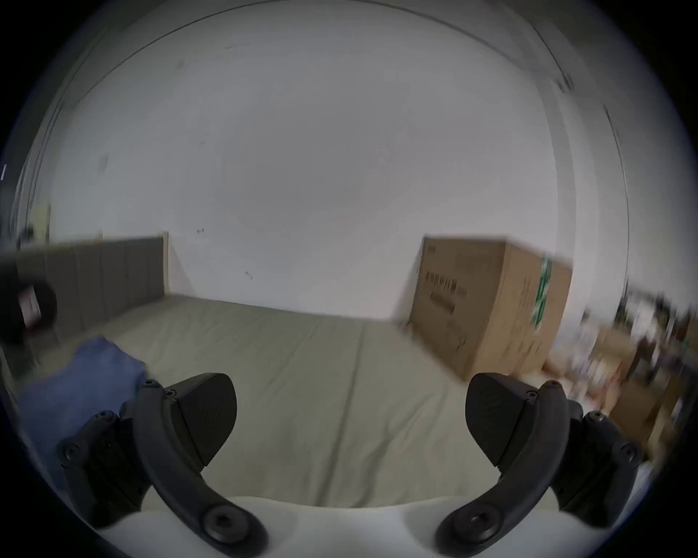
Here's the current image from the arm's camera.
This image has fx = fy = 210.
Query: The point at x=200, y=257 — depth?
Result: Approx. 98 centimeters
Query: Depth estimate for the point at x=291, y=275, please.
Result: Approx. 105 centimeters
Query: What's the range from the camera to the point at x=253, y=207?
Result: Approx. 96 centimeters
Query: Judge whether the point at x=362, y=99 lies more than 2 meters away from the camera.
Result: No
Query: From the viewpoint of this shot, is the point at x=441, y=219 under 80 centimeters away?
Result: No
